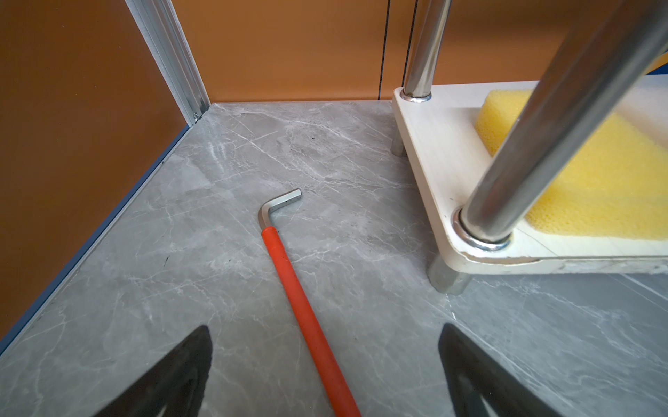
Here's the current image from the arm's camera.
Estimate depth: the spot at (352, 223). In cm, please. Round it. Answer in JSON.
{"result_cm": 22}

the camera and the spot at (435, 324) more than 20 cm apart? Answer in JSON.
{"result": false}

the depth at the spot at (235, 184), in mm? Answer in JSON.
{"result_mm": 269}

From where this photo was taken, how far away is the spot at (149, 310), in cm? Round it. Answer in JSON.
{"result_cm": 18}

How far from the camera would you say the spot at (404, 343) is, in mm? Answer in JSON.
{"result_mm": 156}

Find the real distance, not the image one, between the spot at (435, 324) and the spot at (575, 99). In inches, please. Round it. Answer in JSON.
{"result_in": 6}

